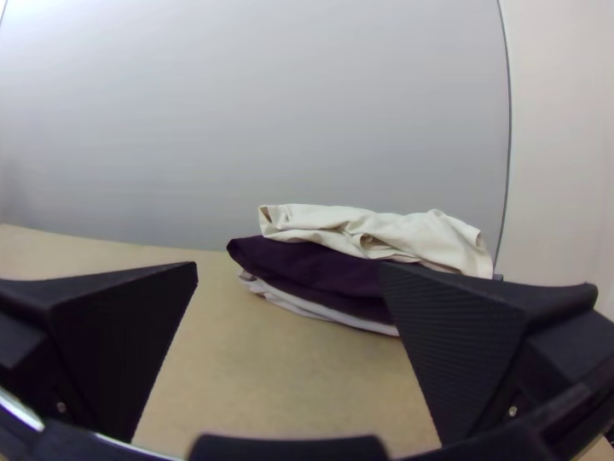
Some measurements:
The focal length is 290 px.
(1) Distance of the spot at pixel <243, 368> relative to the spot at pixel <122, 96>?
[a] 36 cm [b] 19 cm [c] 70 cm
Solution: [c] 70 cm
(2) For the spot at pixel <483, 159> and the spot at pixel <417, 259>, how much farther from the camera is the first?
[a] 35 cm [b] 61 cm [c] 107 cm [d] 20 cm
Solution: [a] 35 cm
(3) What's the camera's distance to the spot at pixel <122, 96>?
[a] 114 cm [b] 59 cm
Solution: [b] 59 cm
(4) What's the camera's distance to the spot at pixel <361, 76>?
[a] 183 cm [b] 105 cm [c] 34 cm [d] 60 cm
Solution: [d] 60 cm
